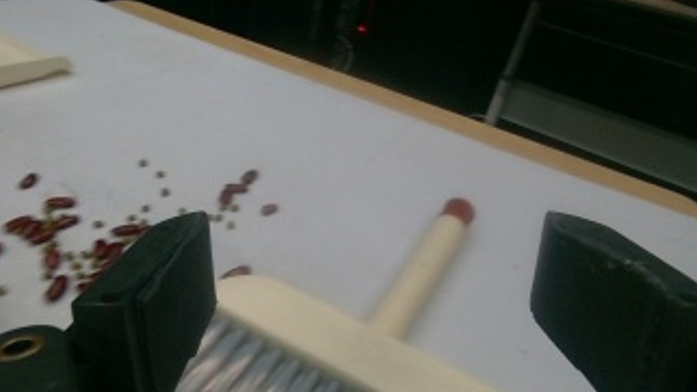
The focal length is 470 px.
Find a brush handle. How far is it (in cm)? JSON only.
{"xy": [423, 273], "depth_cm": 28.7}
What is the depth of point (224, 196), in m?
0.319
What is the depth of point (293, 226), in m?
0.306
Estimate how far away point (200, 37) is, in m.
0.610
